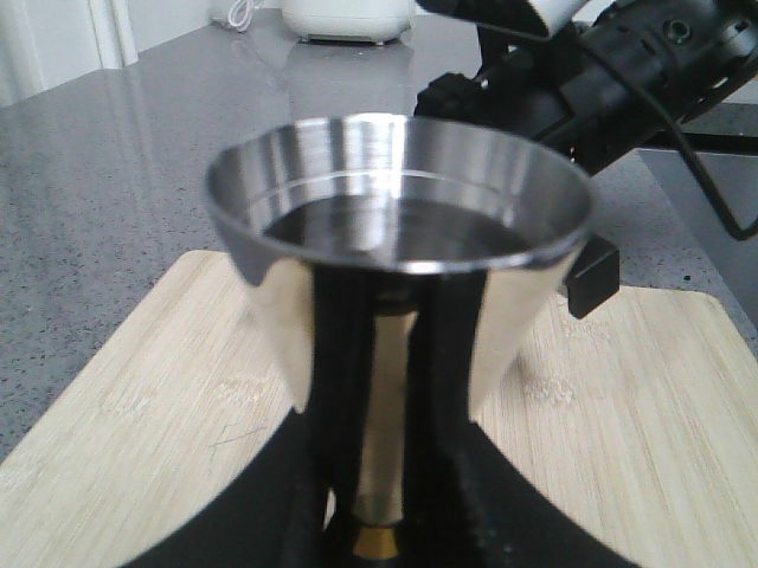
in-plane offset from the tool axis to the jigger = 0.4 centimeters to the right and 4.0 centimeters up
